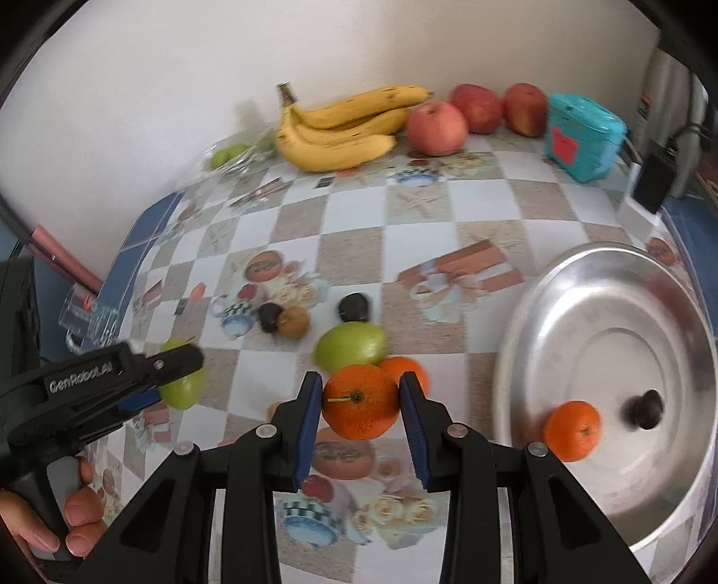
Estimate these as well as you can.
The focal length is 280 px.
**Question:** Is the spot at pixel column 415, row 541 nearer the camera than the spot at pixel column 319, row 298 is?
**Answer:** Yes.

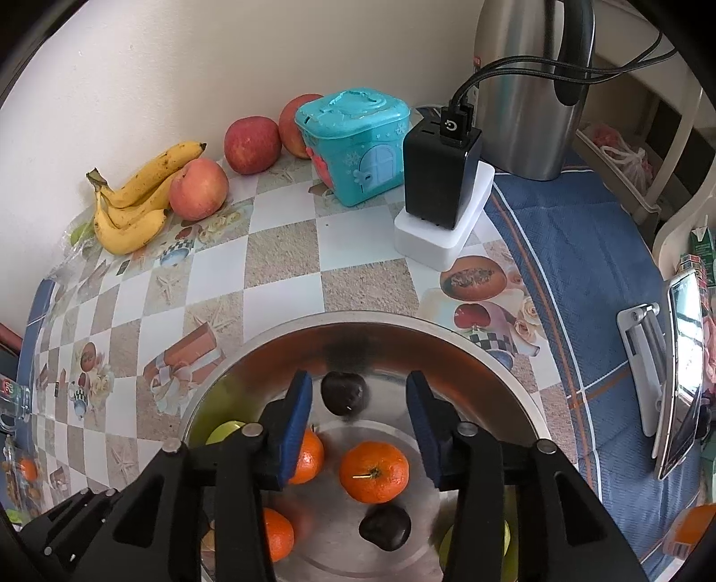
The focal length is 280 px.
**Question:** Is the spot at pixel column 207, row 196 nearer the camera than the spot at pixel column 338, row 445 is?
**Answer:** No.

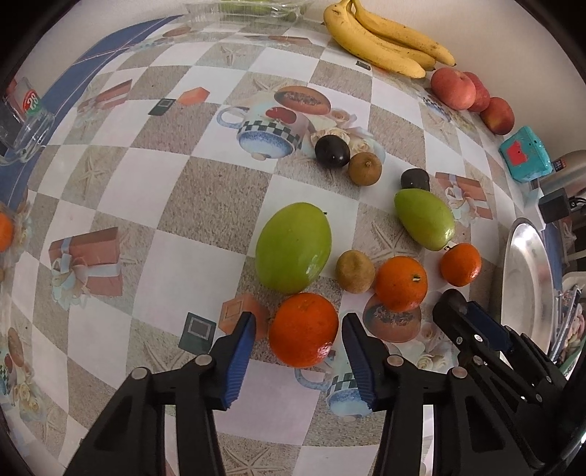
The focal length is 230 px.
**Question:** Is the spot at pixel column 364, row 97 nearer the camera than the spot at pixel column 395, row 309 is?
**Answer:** No.

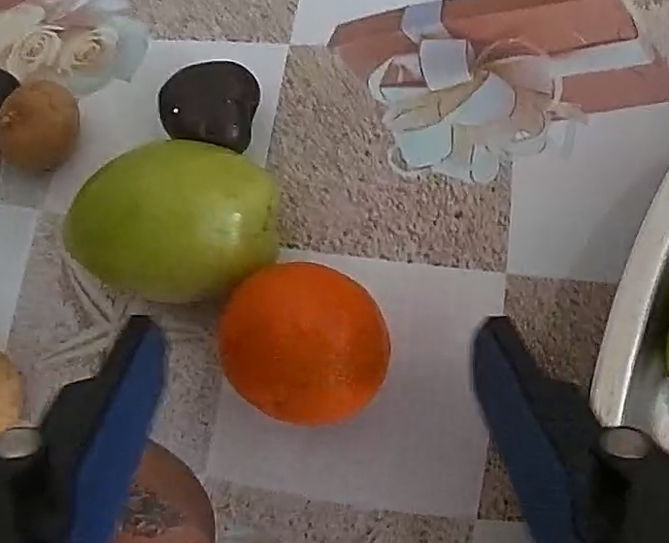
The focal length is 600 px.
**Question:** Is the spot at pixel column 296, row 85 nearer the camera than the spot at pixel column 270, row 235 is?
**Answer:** No.

